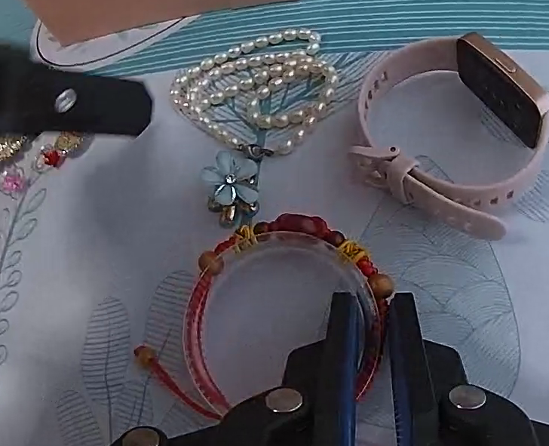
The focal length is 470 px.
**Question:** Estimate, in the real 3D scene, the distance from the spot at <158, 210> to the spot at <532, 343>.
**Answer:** 14.0cm.

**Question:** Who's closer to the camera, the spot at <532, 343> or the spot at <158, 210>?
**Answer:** The spot at <532, 343>.

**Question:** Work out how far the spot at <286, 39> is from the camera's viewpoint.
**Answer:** 19.6cm.

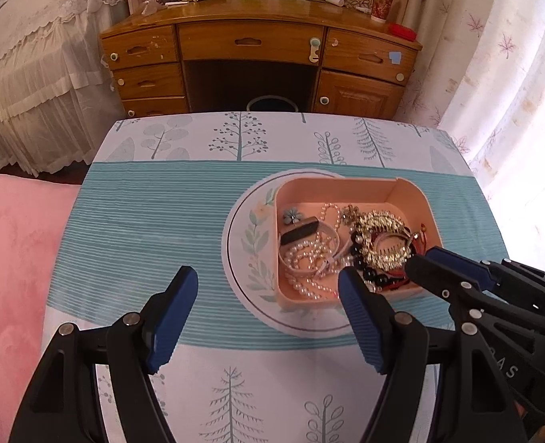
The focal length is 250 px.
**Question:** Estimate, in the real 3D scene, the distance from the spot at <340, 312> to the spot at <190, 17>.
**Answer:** 88.1cm.

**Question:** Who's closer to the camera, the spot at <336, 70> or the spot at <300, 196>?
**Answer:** The spot at <300, 196>.

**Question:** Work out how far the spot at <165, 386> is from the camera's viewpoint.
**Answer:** 18.0cm.

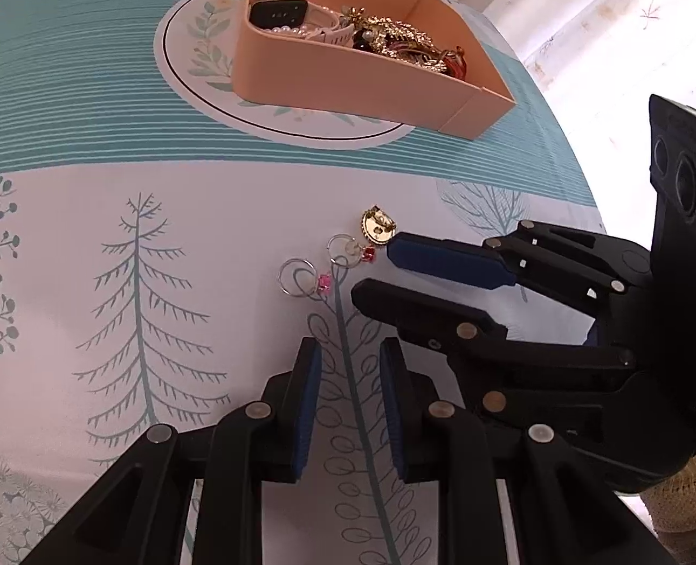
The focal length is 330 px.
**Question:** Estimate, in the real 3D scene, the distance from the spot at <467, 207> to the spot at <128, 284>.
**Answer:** 19.1cm.

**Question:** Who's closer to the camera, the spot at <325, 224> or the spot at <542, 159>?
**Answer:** The spot at <325, 224>.

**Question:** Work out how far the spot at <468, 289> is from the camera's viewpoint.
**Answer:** 17.9cm.

